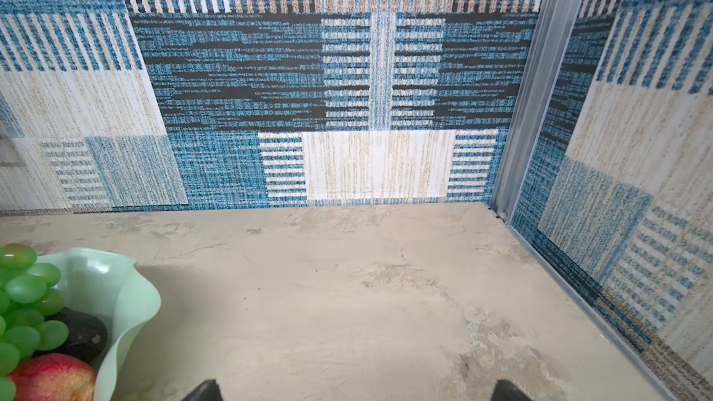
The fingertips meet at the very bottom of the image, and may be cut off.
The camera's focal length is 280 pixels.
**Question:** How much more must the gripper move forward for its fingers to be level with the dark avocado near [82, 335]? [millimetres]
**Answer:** Around 97 mm forward.

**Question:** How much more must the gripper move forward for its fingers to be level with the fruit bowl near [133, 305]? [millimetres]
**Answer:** Around 118 mm forward.

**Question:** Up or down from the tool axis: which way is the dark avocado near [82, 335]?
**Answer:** The gripper should go down.

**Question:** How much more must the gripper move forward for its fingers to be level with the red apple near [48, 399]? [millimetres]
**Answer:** Around 51 mm forward.

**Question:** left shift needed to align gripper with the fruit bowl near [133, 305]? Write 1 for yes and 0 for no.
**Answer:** 1

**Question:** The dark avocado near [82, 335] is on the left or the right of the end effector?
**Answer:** The answer is left.

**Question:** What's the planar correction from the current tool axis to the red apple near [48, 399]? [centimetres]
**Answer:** It's 18.7 cm left and 6.9 cm down.

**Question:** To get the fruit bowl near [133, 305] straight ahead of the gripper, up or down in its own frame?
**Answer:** Go down.

